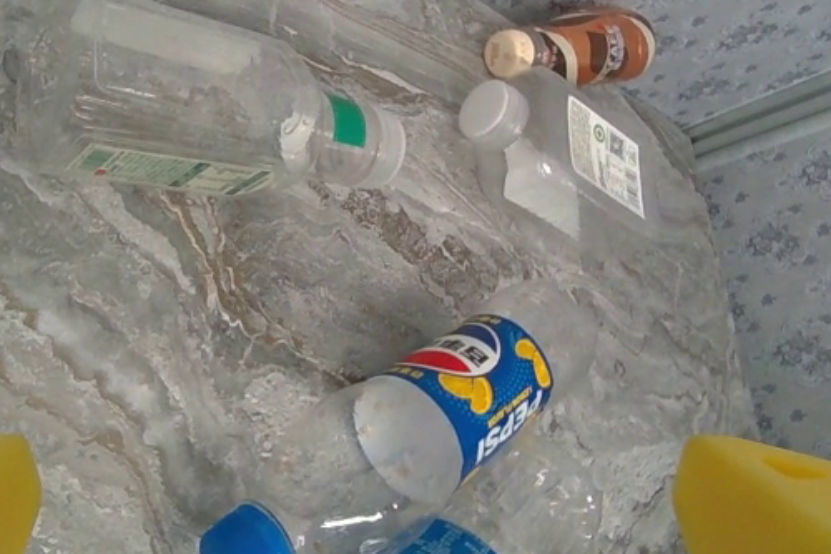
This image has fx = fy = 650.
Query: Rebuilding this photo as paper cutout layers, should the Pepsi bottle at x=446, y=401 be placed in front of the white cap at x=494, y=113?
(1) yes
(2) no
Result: (1) yes
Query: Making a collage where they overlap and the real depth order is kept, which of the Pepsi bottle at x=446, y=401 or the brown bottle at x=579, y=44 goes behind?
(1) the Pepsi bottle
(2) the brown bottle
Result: (2) the brown bottle
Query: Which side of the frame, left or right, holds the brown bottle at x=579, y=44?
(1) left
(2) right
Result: (2) right
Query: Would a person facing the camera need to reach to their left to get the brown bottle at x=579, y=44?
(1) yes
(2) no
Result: (1) yes
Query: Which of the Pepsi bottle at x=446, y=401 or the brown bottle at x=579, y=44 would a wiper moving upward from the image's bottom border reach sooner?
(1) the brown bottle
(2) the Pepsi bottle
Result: (2) the Pepsi bottle
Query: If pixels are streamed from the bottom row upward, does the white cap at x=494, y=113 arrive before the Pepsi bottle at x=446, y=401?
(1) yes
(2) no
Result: (2) no
